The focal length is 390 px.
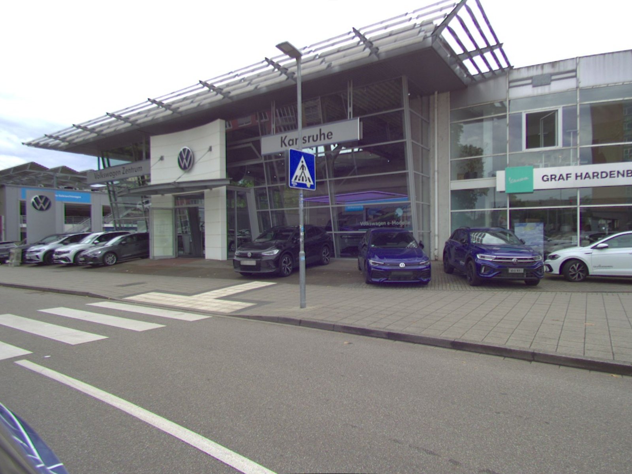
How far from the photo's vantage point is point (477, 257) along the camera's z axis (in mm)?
9982

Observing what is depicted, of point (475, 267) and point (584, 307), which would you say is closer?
point (584, 307)

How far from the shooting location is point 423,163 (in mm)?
16037

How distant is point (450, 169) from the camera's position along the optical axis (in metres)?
15.5

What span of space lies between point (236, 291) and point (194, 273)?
5.23 metres

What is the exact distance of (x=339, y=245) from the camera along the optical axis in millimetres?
17295

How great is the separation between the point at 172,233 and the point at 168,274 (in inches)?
188

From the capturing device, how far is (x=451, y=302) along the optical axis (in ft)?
26.2

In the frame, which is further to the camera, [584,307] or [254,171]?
[254,171]

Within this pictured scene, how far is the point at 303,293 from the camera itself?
10.1 m

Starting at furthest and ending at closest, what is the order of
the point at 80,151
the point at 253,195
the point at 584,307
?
the point at 80,151
the point at 253,195
the point at 584,307

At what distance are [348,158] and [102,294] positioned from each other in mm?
23939

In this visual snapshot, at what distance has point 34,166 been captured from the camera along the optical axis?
1822 inches

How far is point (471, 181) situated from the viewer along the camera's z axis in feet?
48.9

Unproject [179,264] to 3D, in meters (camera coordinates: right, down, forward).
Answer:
(-6.07, 1.20, 17.90)

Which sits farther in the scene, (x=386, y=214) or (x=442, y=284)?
(x=386, y=214)

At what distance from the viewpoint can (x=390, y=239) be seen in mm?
13294

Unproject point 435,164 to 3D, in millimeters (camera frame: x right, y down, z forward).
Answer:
(4801, -2820, 15620)

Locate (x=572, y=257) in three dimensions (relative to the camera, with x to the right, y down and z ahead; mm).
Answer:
(7267, 562, 10820)

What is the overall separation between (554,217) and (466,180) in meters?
13.8

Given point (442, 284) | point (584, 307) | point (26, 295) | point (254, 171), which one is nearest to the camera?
point (584, 307)

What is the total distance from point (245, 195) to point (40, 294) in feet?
30.0

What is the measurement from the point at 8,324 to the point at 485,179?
1443cm
